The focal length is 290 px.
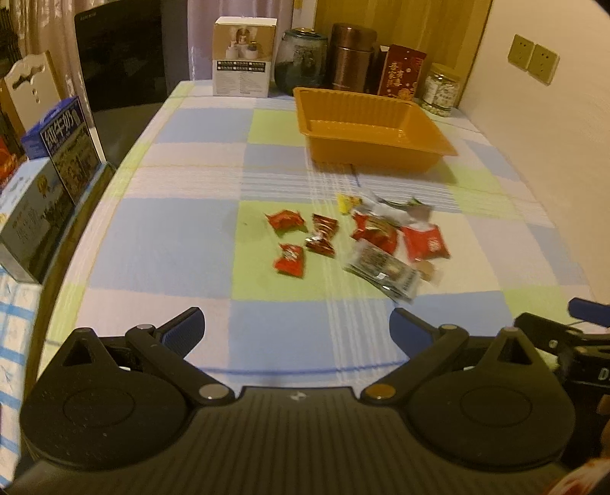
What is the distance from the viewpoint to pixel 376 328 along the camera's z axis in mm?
272

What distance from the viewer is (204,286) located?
0.280m

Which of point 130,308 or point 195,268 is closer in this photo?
point 130,308

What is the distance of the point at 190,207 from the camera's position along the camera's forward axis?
1.148ft

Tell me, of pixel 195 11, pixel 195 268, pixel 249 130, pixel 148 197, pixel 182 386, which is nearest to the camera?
pixel 182 386

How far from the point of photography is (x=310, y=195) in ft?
1.287

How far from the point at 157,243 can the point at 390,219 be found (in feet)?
0.960

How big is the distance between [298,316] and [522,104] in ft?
2.391

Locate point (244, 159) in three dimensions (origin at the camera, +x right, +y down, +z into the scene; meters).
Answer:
(-0.083, -0.127, 0.429)

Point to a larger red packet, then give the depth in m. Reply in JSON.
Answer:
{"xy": [425, 241], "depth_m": 0.327}

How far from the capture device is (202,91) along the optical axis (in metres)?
0.600

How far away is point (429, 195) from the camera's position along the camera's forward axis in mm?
425

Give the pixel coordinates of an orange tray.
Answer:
(365, 132)

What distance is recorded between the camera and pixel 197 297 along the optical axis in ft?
0.889

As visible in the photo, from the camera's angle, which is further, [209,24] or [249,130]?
[209,24]

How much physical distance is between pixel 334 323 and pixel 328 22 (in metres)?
0.693

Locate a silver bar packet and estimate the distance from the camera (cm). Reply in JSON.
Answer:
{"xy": [383, 271], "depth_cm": 29.6}

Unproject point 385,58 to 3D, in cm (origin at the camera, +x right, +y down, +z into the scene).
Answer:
(21.5, -44.5, 56.7)

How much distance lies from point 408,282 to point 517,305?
18.8 cm

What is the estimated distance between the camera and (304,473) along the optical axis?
0.037 meters
